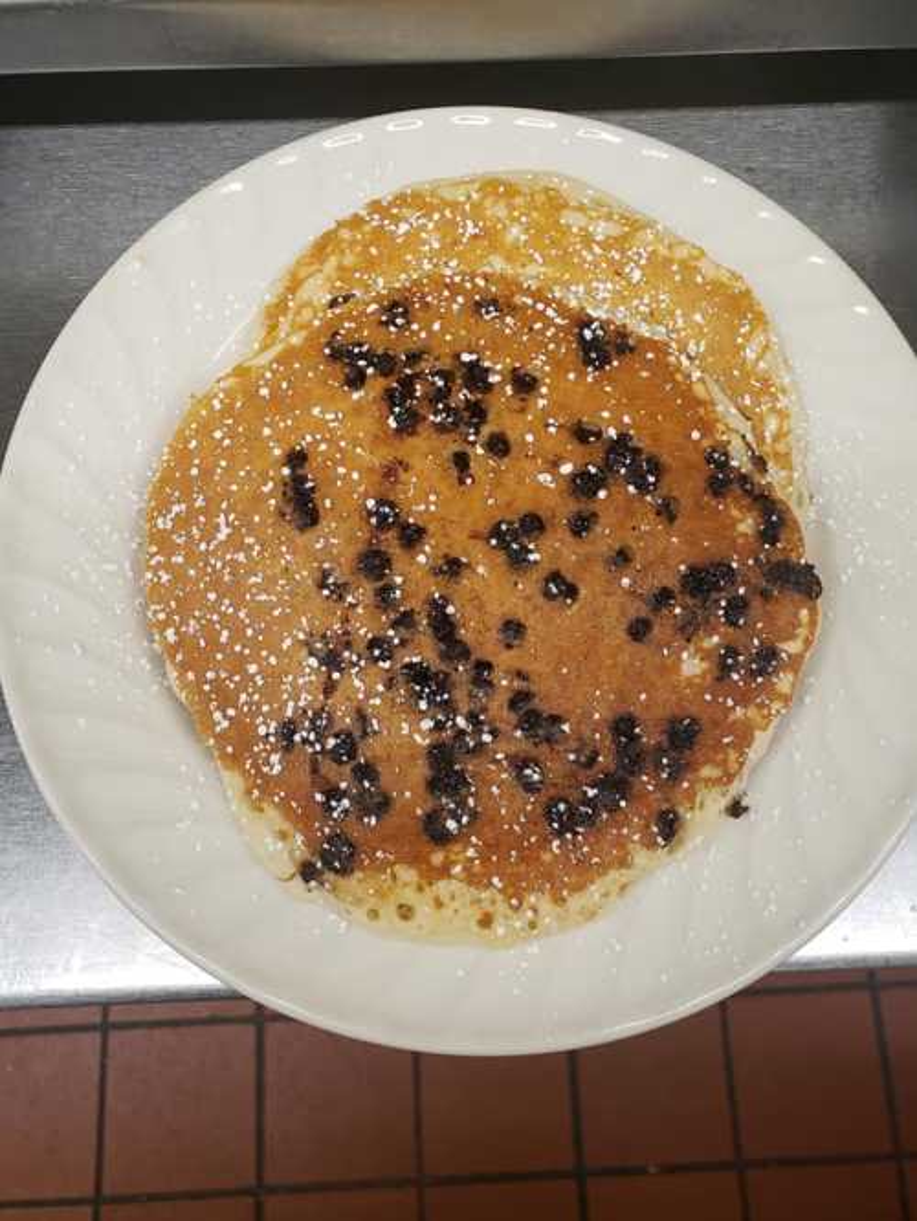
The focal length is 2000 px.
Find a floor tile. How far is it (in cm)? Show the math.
Position in the image: (180, 1110)
Opposite edges: (156, 1190), (204, 1027)
Span in the image = √((204 - 156)² + (1190 - 1027)²) = 170 px
Actual span ≈ 15.8 cm
Depth = focal length × actual span / span in the image = 2000 × 15.8 / 170 = 185.9 cm
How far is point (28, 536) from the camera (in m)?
1.449
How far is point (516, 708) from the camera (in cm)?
142.0
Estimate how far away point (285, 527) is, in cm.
143.5
